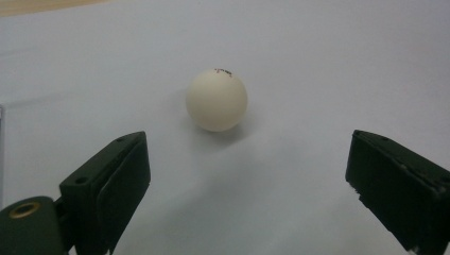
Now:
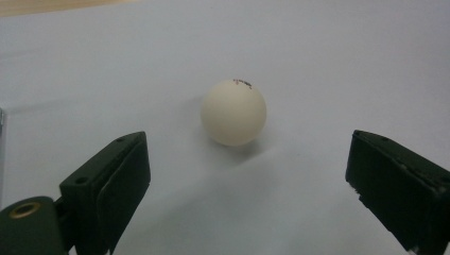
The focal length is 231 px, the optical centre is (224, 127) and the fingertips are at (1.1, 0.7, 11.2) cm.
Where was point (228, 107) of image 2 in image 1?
[210, 96]
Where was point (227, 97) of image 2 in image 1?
[209, 86]
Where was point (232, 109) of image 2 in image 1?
[214, 98]
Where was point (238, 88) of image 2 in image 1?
[219, 77]
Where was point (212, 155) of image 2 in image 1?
[204, 149]
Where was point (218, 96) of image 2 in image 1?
[200, 85]
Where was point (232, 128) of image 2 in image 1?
[216, 115]
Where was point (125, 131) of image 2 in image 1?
[121, 127]
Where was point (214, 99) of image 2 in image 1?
[198, 88]
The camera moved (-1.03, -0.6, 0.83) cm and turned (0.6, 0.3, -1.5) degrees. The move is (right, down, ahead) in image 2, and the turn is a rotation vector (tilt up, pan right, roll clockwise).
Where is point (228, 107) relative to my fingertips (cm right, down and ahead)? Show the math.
Same point in image 1: (210, 96)
Lens distortion: small
With the camera's turn undone = (210, 96) rotated by (-0.6, -0.3, 1.5) degrees = (210, 98)
Shift in x = 210 - 228 = -18 px
Pixels from centre = 210 - 224 = -14 px
Depth = (focal length * move right - pixels from centre * move ahead) / shift = (231 * (-1.03) - (-14) * 0.83) / (-18) = (-237.93 - (-11.62)) / (-18) = -226.31 / (-18) = 12.6 cm
Right of the camera = (x - centre x) * depth / focal length = (228 - 224) * 12.6 / 231 = 0.2 cm
Down from the camera = (y - centre y) * depth / focal length = (107 - 127) * 12.6 / 231 = -1.1 cm
From the fingertips = (right, down, depth) - fingertips = (0.2, -1.1, 12.6) - (1.1, 0.7, 11.2) = (-0.9, -1.8, 1.4) cm
If I closed now, would that point be between the fingertips? no
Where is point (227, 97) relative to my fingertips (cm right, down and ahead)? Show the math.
Same point in image 1: (209, 86)
Lens distortion: small
With the camera's turn undone = (209, 86) rotated by (-0.6, -0.3, 1.5) degrees = (209, 88)
Shift in x = 209 - 227 = -18 px
Pixels from centre = 209 - 224 = -15 px
Depth = (focal length * move right - pixels from centre * move ahead) / shift = (231 * (-1.03) - (-15) * 0.83) / (-18) = (-237.93 - (-12.45)) / (-18) = -225.48 / (-18) = 12.5 cm
Right of the camera = (x - centre x) * depth / focal length = (227 - 224) * 12.5 / 231 = 0.2 cm
Down from the camera = (y - centre y) * depth / focal length = (97 - 127) * 12.5 / 231 = -1.6 cm
From the fingertips = (right, down, depth) - fingertips = (0.2, -1.6, 12.5) - (1.1, 0.7, 11.2) = (-0.9, -2.3, 1.3) cm
If I closed now, would that point be between the fingertips? no
